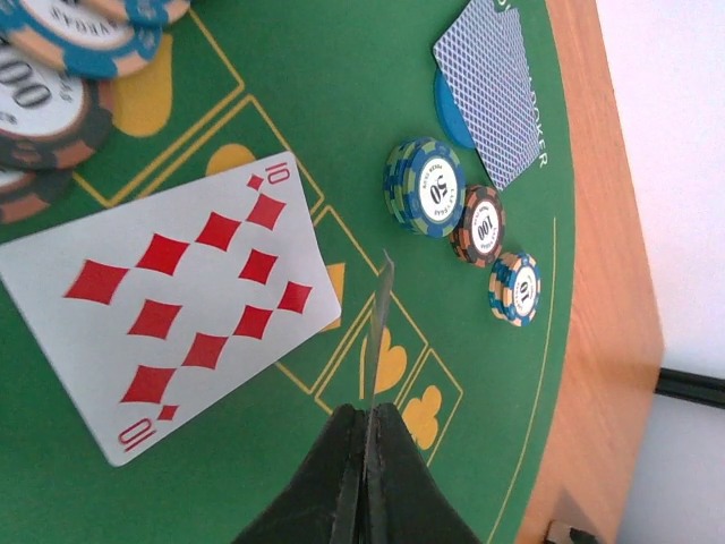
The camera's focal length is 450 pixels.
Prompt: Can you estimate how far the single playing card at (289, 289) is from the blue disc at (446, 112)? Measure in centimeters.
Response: 11.5cm

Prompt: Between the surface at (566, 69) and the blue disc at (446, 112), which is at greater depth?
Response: the surface at (566, 69)

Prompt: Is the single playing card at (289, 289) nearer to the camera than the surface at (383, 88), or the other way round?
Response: the single playing card at (289, 289)

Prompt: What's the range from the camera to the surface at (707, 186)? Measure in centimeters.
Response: 39.8cm

